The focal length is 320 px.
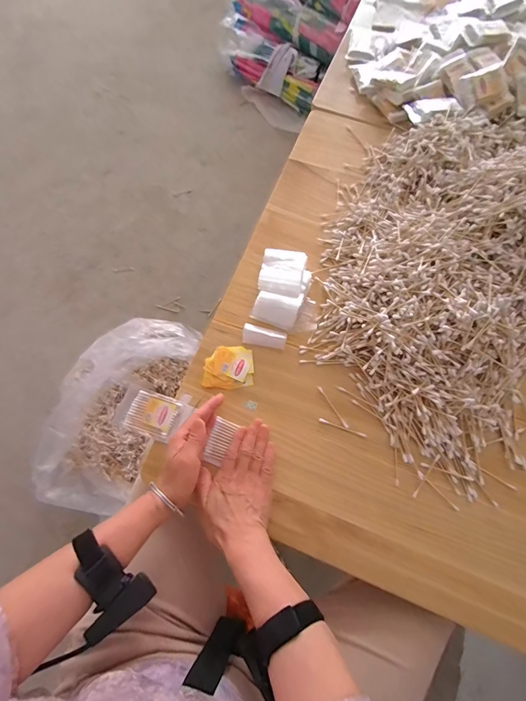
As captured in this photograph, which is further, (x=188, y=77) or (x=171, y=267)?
(x=188, y=77)

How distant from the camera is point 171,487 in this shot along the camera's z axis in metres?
0.371

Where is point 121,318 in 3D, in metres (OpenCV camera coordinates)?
(-0.458, -0.105, 1.040)

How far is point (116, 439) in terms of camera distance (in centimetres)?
78.6

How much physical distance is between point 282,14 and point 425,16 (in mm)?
768

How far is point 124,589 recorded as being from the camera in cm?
33.7

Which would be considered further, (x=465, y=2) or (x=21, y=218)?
(x=21, y=218)

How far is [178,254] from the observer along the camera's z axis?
3.515ft

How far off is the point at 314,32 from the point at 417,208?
114.0 centimetres

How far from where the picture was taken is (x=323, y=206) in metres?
0.564

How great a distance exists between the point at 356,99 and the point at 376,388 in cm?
58.8

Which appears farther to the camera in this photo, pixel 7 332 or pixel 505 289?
pixel 7 332

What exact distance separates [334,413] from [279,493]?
133mm

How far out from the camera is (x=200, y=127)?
1.296 m

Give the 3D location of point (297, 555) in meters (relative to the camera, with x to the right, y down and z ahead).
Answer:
(0.087, 0.514, 0.806)

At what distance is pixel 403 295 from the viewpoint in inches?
18.00

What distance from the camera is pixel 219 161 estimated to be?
1263 millimetres

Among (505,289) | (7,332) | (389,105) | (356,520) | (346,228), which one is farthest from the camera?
(7,332)

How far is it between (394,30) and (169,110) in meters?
0.944

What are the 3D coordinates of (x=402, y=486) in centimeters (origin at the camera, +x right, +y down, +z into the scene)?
(18.5, 18.0, 42.5)

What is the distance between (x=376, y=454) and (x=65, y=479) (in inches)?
29.65

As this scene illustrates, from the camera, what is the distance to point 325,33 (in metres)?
1.167

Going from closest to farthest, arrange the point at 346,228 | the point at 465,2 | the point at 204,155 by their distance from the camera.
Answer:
the point at 346,228, the point at 465,2, the point at 204,155
